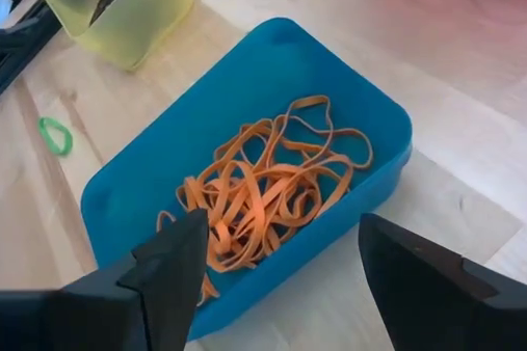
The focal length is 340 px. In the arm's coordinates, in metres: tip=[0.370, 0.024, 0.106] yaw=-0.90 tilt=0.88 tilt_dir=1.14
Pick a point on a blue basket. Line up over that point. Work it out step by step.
Blue basket: pixel (280, 69)
Spot straight below the gripper: (366, 262)
Gap right in the image ≈ -0.036 m
Gap up in the image ≈ 0.132 m
Image right, in the arm's axes = (cos(yaw), sin(yaw)) = (cos(-0.90), sin(-0.90)) = (0.622, -0.783)
Image up, in the arm's axes = (-sin(yaw), cos(yaw)) = (0.783, 0.622)
Move = gap right × image right + gap up × image up = -0.036 × (0.622, -0.783) + 0.132 × (0.783, 0.622) = (0.081, 0.110) m
New position = tip + move = (0.370, 0.024) + (0.081, 0.110) = (0.451, 0.134) m
Length of the move = √(0.081² + 0.110²) = 0.137 m
Lined up before the move (within 0.02 m)? 0.137 ≥ 0.02, so no
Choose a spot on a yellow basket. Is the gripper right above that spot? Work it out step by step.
Yellow basket: pixel (139, 18)
Spot straight below the gripper: (366, 262)
Gap right in the image ≈ -0.181 m
Gap up in the image ≈ 0.243 m
Image right, in the arm's axes = (cos(yaw), sin(yaw)) = (cos(-0.90), sin(-0.90)) = (0.622, -0.783)
Image up, in the arm's axes = (-sin(yaw), cos(yaw)) = (0.783, 0.622)
Move = gap right × image right + gap up × image up = -0.181 × (0.622, -0.783) + 0.243 × (0.783, 0.622) = (0.078, 0.293) m
New position = tip + move = (0.370, 0.024) + (0.078, 0.293) = (0.448, 0.317) m
Length of the move = √(0.078² + 0.293²) = 0.303 m
Lined up (within 0.02 m)? 0.303 ≥ 0.02, so no
